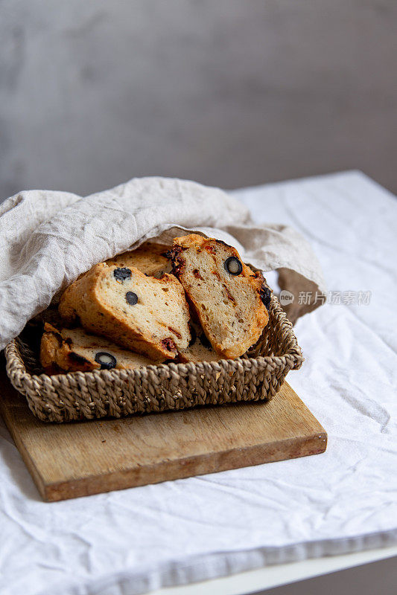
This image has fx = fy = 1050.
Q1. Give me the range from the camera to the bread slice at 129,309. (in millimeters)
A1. Approximately 881 mm.

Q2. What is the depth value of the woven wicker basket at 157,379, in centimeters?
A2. Approximately 85.4 cm.

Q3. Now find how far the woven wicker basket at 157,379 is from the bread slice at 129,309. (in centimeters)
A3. Approximately 6.7 cm.

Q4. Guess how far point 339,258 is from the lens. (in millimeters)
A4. Approximately 1238 mm.

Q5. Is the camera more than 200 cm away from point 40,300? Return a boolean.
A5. False

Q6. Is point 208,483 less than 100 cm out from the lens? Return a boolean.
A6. True

